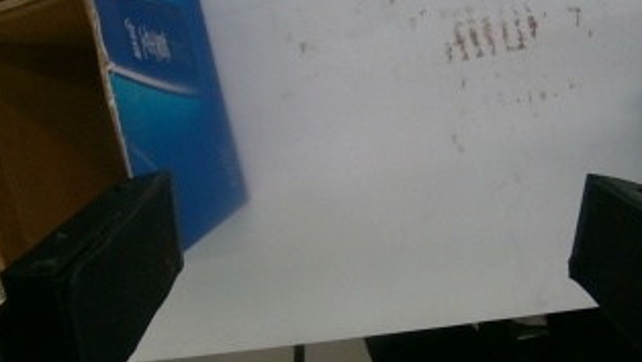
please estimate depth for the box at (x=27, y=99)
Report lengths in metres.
Roughly 0.286 m from the viewpoint.
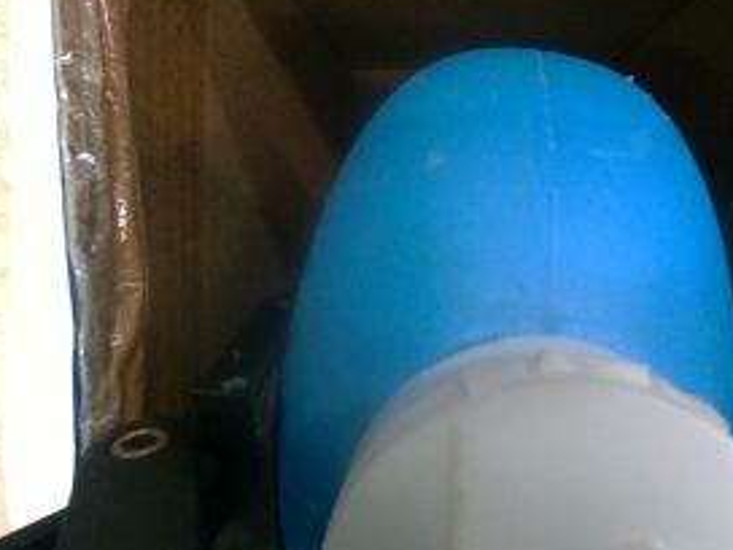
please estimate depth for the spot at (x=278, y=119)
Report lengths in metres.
Roughly 0.121 m from the viewpoint.
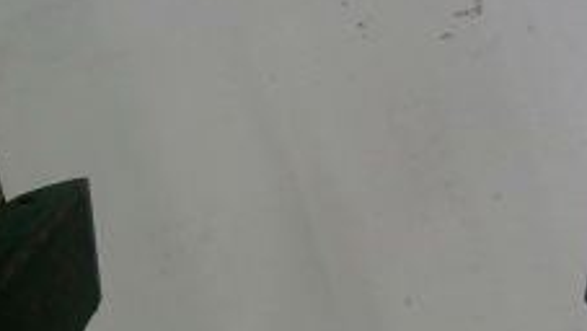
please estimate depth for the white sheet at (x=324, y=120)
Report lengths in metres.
Roughly 0.272 m from the viewpoint.
